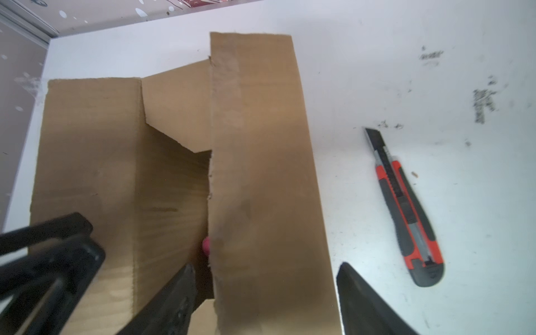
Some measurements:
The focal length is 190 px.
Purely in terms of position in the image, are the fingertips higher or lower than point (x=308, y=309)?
higher
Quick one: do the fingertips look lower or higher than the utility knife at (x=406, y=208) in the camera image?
lower
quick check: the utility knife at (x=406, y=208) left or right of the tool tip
right
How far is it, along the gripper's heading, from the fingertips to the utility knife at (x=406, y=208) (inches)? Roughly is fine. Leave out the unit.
5
